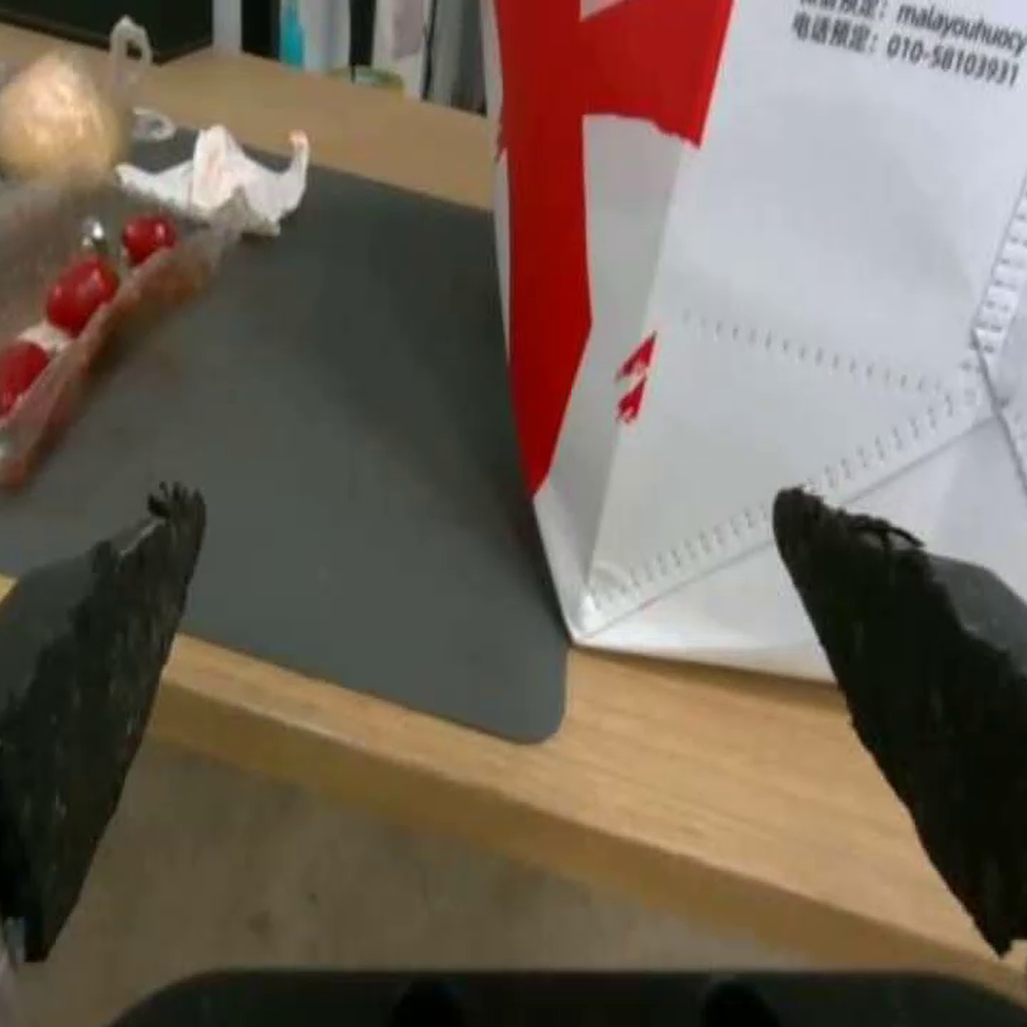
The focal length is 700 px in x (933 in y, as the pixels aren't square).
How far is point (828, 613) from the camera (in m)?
0.109
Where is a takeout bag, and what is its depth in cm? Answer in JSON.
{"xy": [808, 234], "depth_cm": 19.3}
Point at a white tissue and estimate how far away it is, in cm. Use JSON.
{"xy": [221, 174], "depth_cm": 44.0}
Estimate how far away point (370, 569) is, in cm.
26.4
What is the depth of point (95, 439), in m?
0.287
